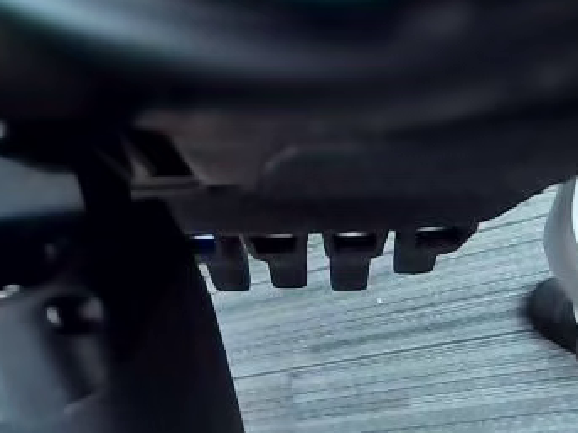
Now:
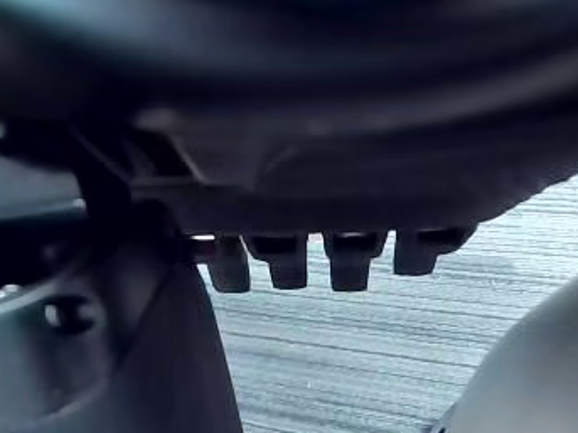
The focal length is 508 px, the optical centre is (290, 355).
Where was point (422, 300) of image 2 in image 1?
hidden
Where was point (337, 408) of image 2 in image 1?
[419, 312]
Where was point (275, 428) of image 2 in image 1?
[362, 356]
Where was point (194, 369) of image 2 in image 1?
on the gripper
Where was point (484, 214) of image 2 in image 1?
on the gripper
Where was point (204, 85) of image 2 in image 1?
on the gripper
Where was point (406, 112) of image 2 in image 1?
on the gripper
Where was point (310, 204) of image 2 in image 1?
on the gripper
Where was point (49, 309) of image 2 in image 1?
on the gripper
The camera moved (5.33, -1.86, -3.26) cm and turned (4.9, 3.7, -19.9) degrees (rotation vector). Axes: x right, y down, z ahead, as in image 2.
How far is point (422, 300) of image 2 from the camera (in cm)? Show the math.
Same point in image 1: hidden, so can't triangulate
Estimated depth: about 64.1 cm
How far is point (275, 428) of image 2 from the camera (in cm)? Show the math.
Same point in image 1: (362, 356)
Lens distortion: small
With the camera's turn undone = (362, 356) rotated by (-4.9, -3.7, 19.9) degrees = (318, 417)
Disparity in x = 318 - 275 = 43 px
Pixels from centre = 318 - 290 = 28 px
Depth = (focal length * move right - pixels from centre * move ahead) / disparity = (508 * 5.33 - 28 * (-3.26)) / 43 = (2707.64 - (-91.28)) / 43 = 2798.92 / 43 = 65.1 cm
